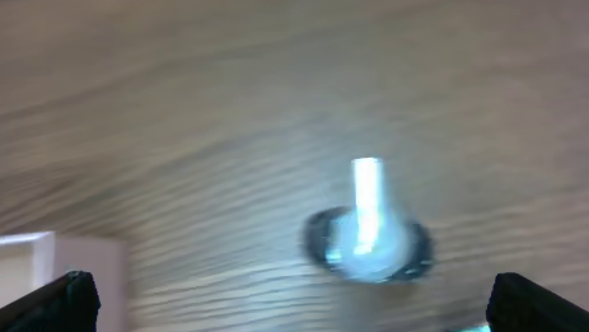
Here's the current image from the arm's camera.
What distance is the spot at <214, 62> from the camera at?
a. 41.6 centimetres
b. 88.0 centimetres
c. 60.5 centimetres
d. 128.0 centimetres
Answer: a
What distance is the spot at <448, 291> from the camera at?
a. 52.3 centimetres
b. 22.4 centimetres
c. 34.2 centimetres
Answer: c
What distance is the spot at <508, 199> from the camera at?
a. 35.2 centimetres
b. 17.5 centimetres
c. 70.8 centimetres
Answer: a
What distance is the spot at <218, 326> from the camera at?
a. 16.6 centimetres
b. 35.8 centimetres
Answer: b
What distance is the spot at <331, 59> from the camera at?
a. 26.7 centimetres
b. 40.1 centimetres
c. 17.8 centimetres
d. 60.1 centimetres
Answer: b
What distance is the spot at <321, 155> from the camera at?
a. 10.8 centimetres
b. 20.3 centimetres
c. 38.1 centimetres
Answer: c
